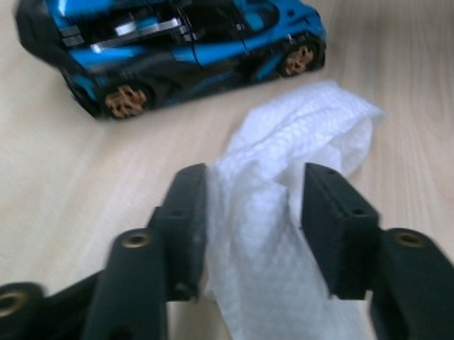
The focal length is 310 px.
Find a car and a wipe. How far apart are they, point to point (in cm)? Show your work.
Car: at (145, 54), depth: about 12.7 cm
Wipe: at (309, 126), depth: about 11.1 cm
Gap across the image: about 7.1 cm
Depth gap = 12.7 - 11.1 = 1.6 cm
Total distance = sqrt(gap across the image^2 + depth gap^2) = sqrt(7.1^2 + 1.6^2) = 7.3 cm
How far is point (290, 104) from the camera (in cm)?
13.2
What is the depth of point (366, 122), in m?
0.14
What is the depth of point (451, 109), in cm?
17.5
